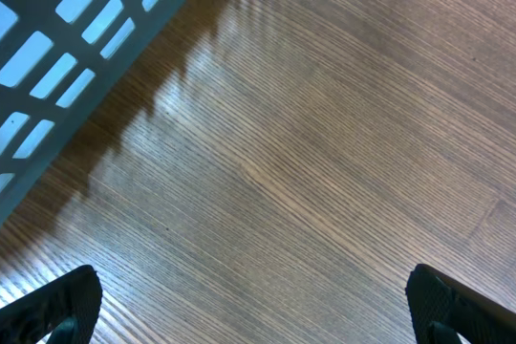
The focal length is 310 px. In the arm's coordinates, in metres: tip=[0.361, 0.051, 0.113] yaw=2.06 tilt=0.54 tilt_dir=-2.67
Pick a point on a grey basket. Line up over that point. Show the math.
Grey basket: at (43, 53)
Spot straight below the gripper: (253, 236)
Offset right in the picture ≈ -0.094 m
Offset up in the picture ≈ 0.089 m
Picture right, in the arm's axes = (cos(yaw), sin(yaw)) = (cos(2.06), sin(2.06)) = (-0.470, 0.883)
Picture up, in the arm's axes = (-sin(yaw), cos(yaw)) = (-0.883, -0.470)
Move = offset right · picture right + offset up · picture up = -0.094 · (-0.470, 0.883) + 0.089 · (-0.883, -0.470) = (-0.034, -0.125) m
Goal = tip + move = (0.361, 0.051) + (-0.034, -0.125) = (0.327, -0.074) m
Distance to move = √((-0.034)² + (-0.125)²) = 0.130 m
Lined up before moving (within 0.02 m)? 0.130 ≥ 0.02, so no
